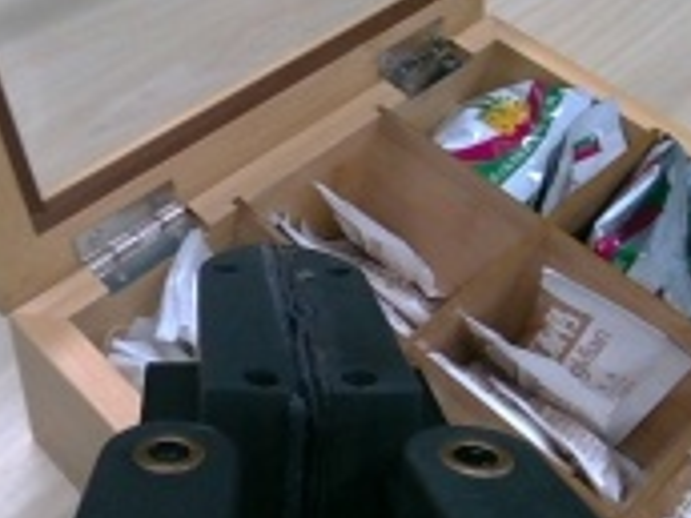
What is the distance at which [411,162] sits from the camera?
0.313 meters

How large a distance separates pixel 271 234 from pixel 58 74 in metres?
0.080

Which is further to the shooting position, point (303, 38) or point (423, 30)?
point (423, 30)

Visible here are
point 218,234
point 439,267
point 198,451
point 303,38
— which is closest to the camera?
point 198,451

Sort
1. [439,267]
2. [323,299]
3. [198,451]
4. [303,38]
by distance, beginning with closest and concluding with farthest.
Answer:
[198,451] < [323,299] < [303,38] < [439,267]

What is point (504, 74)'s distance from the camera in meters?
0.355

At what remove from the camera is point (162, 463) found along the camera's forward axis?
70mm

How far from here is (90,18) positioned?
233 millimetres

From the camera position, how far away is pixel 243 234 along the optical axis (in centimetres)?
27.7

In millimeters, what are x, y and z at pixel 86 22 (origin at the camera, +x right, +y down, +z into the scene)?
(-71, -65, 232)

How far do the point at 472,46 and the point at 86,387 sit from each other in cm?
20.4

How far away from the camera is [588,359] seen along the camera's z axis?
28.7 centimetres

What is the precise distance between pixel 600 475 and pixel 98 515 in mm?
219

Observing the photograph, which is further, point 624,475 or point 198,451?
point 624,475

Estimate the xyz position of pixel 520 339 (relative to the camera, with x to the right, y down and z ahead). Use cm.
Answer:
(5.6, 2.7, 29.9)

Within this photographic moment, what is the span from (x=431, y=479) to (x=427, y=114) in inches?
10.87

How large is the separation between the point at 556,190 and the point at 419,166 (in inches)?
1.78

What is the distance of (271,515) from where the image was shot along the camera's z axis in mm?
83

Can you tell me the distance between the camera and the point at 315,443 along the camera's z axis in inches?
3.23

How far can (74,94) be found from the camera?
0.234 meters

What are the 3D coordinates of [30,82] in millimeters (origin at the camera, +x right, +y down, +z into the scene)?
(-83, -47, 221)

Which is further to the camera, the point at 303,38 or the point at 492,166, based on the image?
the point at 492,166
